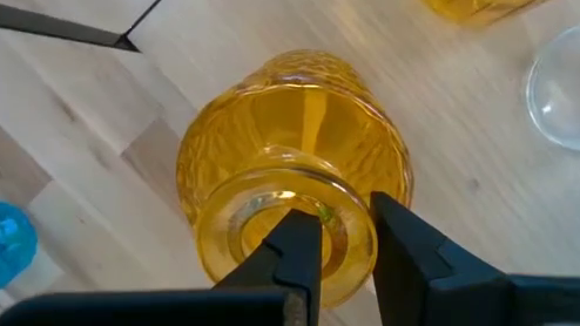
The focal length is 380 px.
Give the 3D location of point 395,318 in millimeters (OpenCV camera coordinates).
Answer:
(21, 31, 77)

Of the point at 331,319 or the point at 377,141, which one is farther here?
the point at 331,319

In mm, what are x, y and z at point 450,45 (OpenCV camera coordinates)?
(77, -57, 178)

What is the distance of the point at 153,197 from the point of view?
253 millimetres

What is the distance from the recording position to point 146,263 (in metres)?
0.26

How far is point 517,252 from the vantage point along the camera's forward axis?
19.9 centimetres

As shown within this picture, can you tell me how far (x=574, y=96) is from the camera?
0.18 meters

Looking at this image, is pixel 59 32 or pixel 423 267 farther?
pixel 59 32

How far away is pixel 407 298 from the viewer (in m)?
0.07

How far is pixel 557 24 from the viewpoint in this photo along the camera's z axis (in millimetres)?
171

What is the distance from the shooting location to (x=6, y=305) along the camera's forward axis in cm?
28.0

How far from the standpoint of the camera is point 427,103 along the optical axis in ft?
0.61

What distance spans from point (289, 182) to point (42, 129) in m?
0.23

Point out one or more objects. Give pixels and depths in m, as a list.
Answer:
- amber vase (298, 170): 0.090 m

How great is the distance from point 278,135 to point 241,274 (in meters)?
0.05

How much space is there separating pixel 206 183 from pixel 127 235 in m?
0.18

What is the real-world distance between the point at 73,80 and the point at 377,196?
8.61 inches
